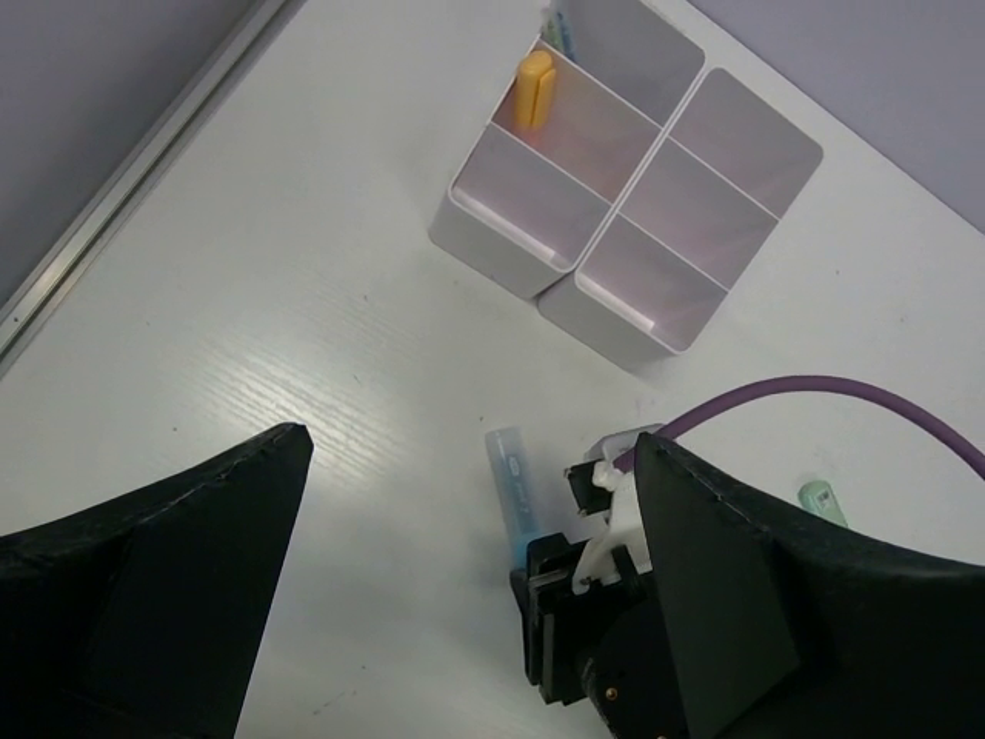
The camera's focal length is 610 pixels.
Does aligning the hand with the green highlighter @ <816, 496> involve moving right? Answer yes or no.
Yes.
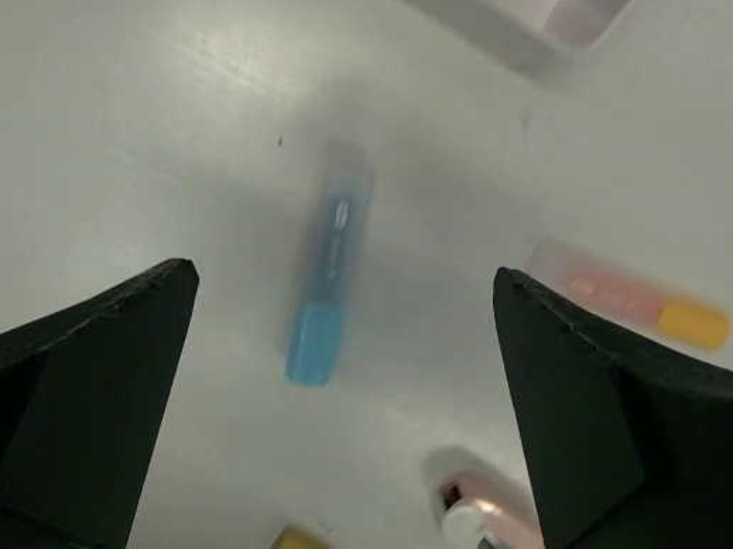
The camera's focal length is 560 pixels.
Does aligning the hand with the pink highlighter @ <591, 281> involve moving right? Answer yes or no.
Yes.
